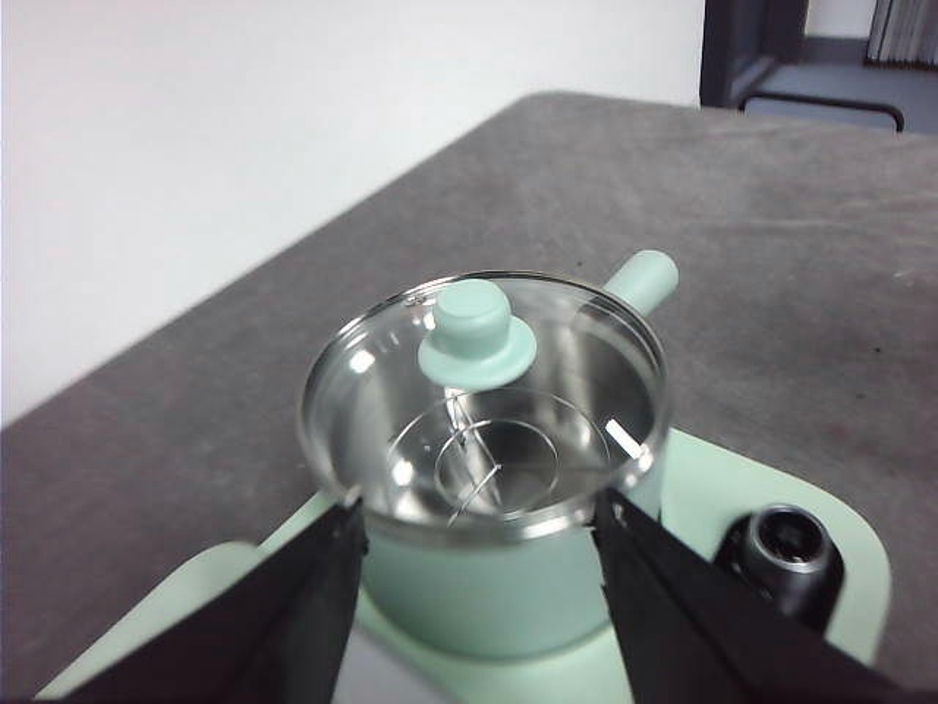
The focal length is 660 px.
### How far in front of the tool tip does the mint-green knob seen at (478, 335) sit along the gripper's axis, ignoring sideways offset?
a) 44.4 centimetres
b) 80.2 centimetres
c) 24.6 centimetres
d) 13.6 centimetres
d)

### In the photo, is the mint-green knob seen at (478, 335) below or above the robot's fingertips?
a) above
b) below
a)

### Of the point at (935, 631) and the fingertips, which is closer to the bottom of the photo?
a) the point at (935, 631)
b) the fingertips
a)

